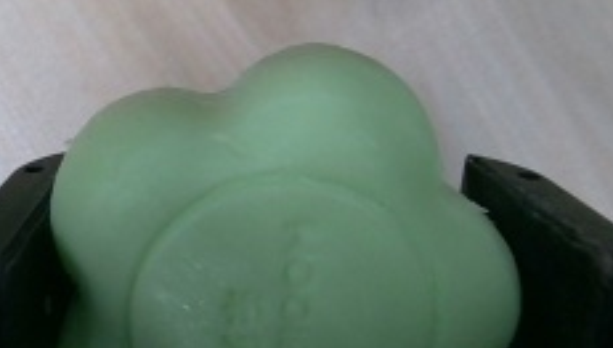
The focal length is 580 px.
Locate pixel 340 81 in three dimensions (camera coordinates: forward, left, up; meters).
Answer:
(0.071, -0.004, 0.011)

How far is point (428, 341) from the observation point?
71 mm

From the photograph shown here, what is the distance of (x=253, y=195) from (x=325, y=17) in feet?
0.345

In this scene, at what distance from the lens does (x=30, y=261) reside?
0.217 ft

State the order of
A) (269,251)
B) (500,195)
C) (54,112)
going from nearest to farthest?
(269,251)
(500,195)
(54,112)

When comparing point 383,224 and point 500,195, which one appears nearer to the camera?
point 383,224

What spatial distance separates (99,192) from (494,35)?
13.2 cm

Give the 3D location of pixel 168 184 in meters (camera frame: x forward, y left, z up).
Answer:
(0.066, 0.016, -0.001)

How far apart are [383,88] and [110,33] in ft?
0.345

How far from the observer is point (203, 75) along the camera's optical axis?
0.514 ft

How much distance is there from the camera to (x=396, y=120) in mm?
71

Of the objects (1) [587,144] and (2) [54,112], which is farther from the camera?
(1) [587,144]

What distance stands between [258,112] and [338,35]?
97 millimetres

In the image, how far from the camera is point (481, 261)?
0.249ft

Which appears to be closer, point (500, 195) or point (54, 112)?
point (500, 195)

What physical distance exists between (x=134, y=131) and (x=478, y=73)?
4.80 inches

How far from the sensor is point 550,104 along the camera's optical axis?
0.171 meters

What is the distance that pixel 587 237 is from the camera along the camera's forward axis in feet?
0.251

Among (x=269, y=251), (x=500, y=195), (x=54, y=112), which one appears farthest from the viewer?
(x=54, y=112)

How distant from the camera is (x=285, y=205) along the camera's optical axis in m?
0.065

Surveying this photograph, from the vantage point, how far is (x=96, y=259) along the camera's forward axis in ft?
0.220

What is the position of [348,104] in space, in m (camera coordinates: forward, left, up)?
(0.069, -0.005, 0.008)

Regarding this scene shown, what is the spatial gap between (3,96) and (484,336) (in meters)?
0.135
